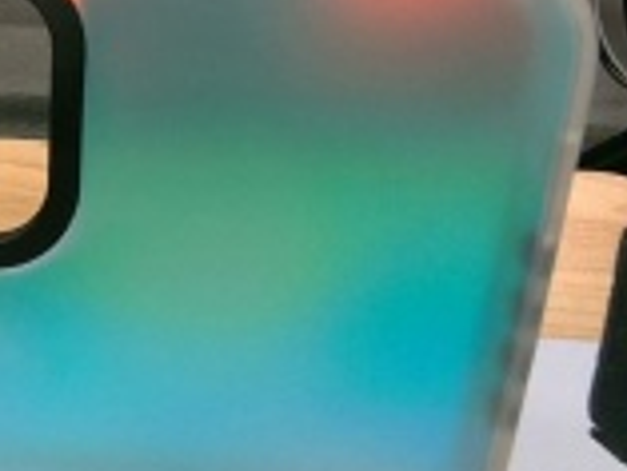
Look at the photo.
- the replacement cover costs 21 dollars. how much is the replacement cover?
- 21 dollars
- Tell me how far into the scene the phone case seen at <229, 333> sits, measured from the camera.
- 99 millimeters.
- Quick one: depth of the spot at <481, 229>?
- 99 millimeters.
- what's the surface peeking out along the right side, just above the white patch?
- light wood, like a tabletop
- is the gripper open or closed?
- can't really tell, since no gripper fingers are clearly visible here.
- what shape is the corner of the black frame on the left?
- it's rounded, curving smoothly rather than coming to a point.
